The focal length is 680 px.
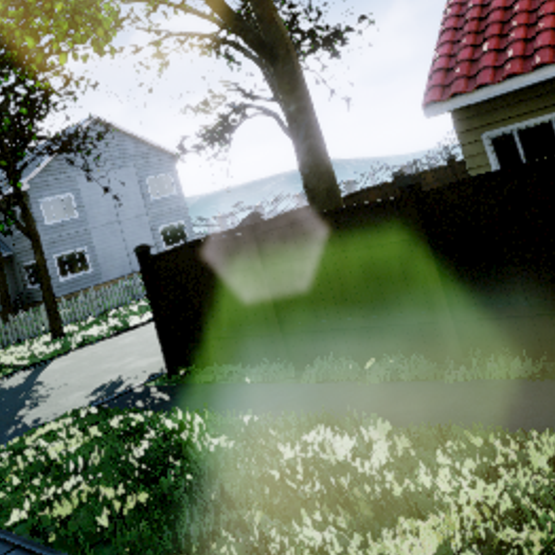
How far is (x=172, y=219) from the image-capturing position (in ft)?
132

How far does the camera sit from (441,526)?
16.8 ft

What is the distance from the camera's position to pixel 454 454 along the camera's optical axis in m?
6.04

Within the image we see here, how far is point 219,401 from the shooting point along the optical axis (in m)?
9.90

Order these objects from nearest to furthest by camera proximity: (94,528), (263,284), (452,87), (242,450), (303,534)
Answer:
1. (303,534)
2. (94,528)
3. (242,450)
4. (263,284)
5. (452,87)

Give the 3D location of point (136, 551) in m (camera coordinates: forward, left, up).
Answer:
(5.82, 1.16, -2.11)

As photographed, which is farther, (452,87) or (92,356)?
(92,356)

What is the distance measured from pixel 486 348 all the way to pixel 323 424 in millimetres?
2301

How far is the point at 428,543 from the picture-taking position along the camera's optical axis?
16.5 feet

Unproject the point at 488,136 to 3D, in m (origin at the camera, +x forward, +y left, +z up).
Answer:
(13.48, -4.10, 2.88)

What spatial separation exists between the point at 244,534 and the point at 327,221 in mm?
4595

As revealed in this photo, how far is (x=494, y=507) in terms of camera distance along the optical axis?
199 inches

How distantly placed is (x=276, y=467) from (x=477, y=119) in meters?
9.27

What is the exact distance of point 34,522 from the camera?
7.39 meters

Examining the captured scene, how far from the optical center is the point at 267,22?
496 inches

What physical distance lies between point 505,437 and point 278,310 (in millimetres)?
4664

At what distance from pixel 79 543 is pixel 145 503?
65cm

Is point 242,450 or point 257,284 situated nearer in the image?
point 242,450

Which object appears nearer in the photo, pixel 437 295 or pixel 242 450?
pixel 242 450

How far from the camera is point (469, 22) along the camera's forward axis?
1392 cm

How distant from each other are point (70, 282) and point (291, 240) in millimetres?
27724

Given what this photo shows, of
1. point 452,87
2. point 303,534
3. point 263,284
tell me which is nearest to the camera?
point 303,534

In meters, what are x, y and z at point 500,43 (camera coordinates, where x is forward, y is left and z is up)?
(12.98, -4.30, 4.62)
